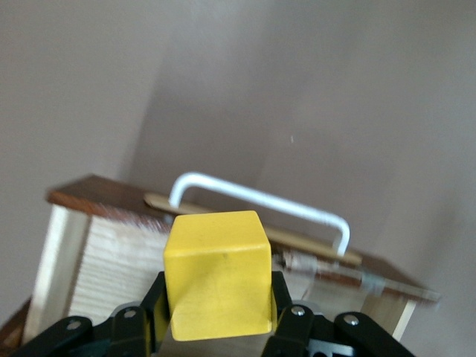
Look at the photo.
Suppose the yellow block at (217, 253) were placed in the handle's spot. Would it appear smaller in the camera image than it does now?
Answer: Yes
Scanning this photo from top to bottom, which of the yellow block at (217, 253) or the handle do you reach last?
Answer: The yellow block
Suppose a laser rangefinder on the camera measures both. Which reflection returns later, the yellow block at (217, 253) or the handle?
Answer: The handle
